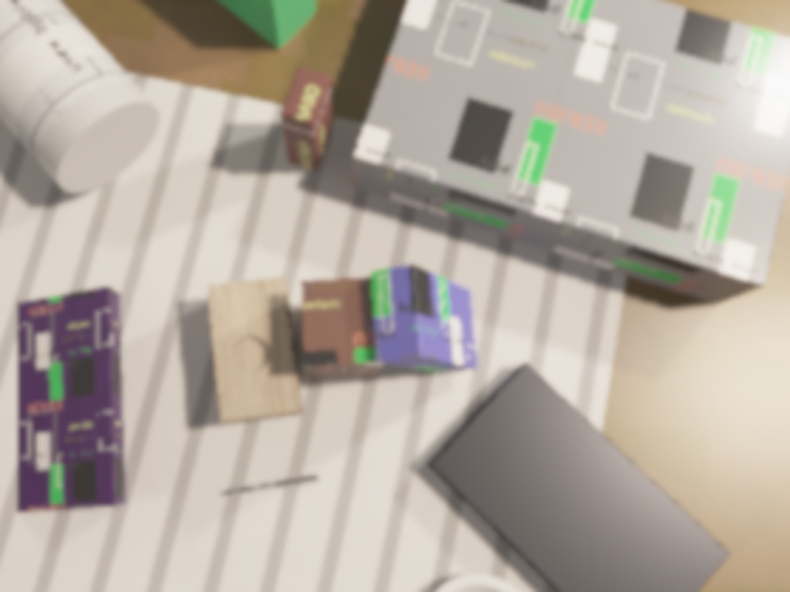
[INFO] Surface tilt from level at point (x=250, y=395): 0 deg
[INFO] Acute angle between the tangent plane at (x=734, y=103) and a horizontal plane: 0 deg
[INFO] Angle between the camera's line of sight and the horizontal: 78 deg
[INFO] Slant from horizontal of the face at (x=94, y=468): 22 deg
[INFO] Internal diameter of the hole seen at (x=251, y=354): 0.019 metres
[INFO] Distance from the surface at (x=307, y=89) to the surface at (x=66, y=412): 0.206 metres
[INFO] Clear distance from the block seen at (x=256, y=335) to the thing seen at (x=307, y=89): 0.069 metres
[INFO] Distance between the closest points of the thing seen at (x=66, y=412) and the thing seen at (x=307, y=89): 0.119 metres
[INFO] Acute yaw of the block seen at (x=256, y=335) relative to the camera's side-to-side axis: 82 deg
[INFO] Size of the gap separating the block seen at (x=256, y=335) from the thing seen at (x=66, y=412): 0.053 metres
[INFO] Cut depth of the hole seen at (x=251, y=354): 0.005 metres
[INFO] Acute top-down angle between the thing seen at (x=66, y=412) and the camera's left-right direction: 84 deg
